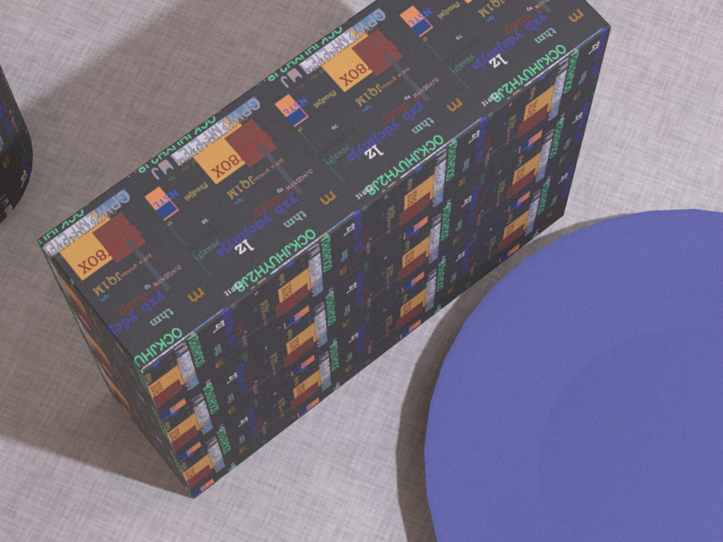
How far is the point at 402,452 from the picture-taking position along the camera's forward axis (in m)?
0.71

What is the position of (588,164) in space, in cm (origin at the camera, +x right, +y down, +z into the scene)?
(10.0, -4.7, 75.8)

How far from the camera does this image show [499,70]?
23.17 inches

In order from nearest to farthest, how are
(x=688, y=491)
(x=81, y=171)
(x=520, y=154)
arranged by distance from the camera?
1. (x=520, y=154)
2. (x=688, y=491)
3. (x=81, y=171)

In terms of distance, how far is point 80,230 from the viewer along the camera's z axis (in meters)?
0.57

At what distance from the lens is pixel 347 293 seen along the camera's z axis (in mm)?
628

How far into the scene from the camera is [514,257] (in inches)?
29.23

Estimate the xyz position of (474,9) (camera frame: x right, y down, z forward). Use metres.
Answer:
(0.039, -0.091, 0.597)

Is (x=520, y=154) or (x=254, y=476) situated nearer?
(x=520, y=154)

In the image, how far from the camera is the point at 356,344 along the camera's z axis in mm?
689

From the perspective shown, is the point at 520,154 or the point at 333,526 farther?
the point at 333,526

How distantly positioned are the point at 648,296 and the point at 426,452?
0.12 m

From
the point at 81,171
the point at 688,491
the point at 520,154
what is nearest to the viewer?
the point at 520,154

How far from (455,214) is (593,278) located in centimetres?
10.5

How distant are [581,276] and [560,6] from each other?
15.7 centimetres

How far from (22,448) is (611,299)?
0.25 m

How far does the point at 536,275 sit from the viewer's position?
0.72m

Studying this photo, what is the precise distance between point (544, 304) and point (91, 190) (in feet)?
0.67

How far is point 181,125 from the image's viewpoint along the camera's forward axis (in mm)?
767

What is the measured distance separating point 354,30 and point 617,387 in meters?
0.21

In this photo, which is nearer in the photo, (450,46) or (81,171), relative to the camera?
(450,46)

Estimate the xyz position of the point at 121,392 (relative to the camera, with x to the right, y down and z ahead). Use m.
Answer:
(-0.093, 0.047, 0.669)

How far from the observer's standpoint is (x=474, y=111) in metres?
0.58
